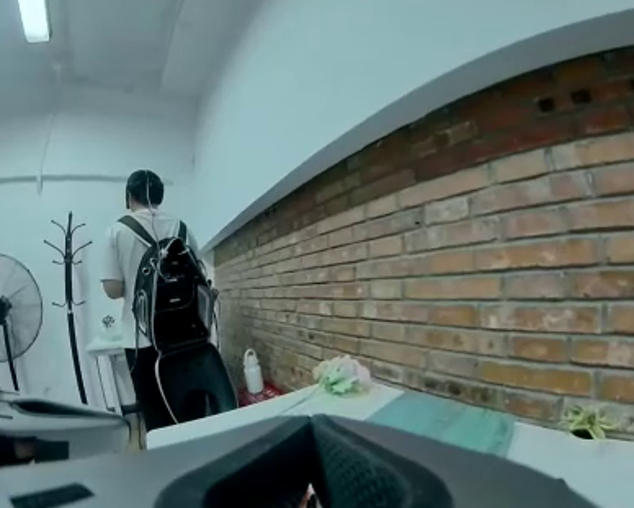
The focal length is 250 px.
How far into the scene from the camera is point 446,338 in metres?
0.51

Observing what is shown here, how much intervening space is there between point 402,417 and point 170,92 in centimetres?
331.4

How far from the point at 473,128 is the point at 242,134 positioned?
108.6cm

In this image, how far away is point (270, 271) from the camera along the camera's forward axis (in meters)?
1.23

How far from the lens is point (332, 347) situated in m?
0.82

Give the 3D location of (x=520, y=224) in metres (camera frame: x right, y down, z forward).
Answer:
(0.396, -0.070, 0.409)

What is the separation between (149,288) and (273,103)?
2.944ft

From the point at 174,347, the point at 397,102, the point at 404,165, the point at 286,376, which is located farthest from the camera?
the point at 286,376

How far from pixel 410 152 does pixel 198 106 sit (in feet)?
9.10

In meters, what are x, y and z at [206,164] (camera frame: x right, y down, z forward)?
(-0.877, -0.745, 1.871)

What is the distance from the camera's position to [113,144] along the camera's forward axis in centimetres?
186.8

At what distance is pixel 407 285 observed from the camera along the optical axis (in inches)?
24.01

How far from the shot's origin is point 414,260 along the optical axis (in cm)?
60.2

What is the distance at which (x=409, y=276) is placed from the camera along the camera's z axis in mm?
608

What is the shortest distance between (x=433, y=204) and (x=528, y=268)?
10.11 inches

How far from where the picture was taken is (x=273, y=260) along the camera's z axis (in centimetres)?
120.2

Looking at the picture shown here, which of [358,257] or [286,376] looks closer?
[358,257]

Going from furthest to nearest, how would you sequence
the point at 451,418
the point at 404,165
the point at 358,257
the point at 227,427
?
the point at 358,257 → the point at 404,165 → the point at 227,427 → the point at 451,418

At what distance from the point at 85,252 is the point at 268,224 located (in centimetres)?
168.8

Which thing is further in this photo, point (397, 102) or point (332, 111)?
point (332, 111)

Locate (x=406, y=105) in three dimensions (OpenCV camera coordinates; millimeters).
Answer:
(196, -336, 507)

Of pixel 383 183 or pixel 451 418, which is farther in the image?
pixel 383 183

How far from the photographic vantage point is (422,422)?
1.198ft
